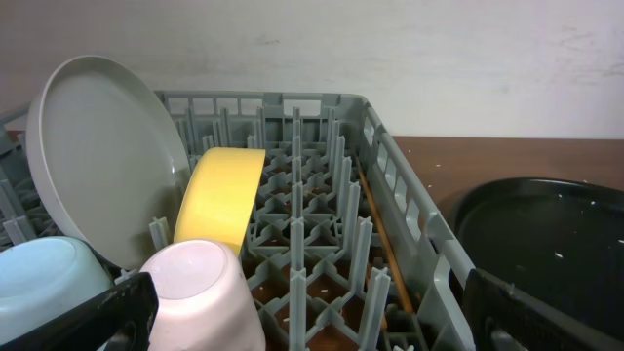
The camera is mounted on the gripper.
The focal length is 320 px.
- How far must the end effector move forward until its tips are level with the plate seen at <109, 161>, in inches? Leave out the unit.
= 7.5
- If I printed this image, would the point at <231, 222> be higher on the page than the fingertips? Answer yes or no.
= yes
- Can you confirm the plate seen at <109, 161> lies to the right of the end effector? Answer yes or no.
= no
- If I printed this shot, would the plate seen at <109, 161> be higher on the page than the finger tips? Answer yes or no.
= yes
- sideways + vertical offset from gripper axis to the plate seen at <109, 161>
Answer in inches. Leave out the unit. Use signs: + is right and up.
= (-7.2, -1.6)
